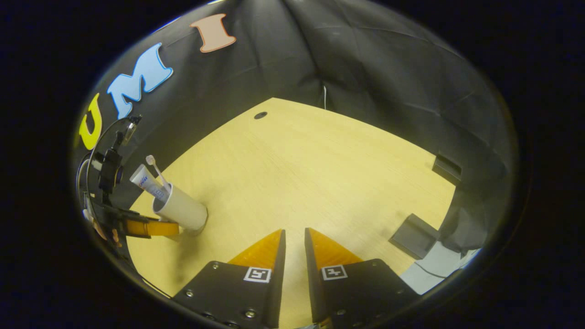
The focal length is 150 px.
Along the camera's viewing axis, pixel <273, 196> is 27.8 centimetres out.
Along the camera's viewing axis, pixel <175, 122> is 42.8 centimetres out.
Along the camera's viewing axis, pixel <346, 242> is 18.3 centimetres out.
Along the camera's viewing axis, pixel <382, 126> is 48.2 centimetres out.
Along the camera's viewing axis, pixel <189, 166> is 44.1 centimetres out.
Along the camera's viewing axis, pixel <212, 169> is 38.8 centimetres out.
Pixel <407, 209> has a depth from the camera of 18.3 centimetres.
